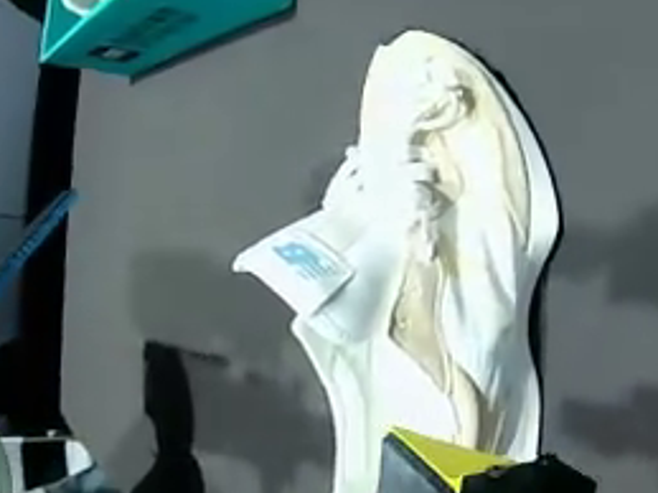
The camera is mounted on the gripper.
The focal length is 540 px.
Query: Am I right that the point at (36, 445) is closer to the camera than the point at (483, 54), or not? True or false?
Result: False
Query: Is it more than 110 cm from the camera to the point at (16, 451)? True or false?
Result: True
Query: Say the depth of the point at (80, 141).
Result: 88.8 cm
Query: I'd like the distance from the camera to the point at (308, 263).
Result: 22.2 cm
